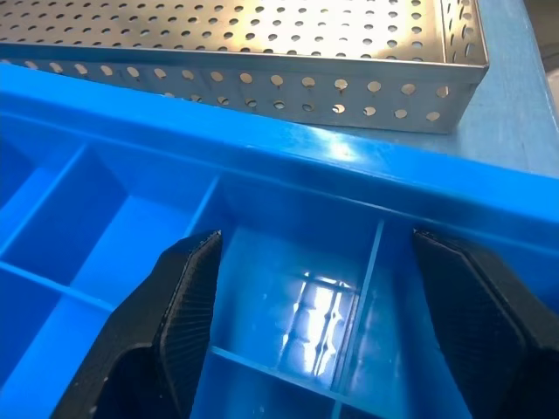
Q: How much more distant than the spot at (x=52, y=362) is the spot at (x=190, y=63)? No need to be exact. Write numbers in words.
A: thirty-six millimetres
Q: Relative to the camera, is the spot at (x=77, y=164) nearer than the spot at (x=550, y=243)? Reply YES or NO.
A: NO
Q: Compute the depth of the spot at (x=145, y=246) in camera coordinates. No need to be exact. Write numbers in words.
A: one hundred fifty millimetres
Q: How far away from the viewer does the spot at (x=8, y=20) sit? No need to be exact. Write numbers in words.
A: two hundred fifty-four millimetres
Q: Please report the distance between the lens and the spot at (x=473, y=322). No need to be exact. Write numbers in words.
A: seventy millimetres
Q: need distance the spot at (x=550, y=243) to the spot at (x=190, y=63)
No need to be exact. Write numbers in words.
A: one hundred sixty-two millimetres
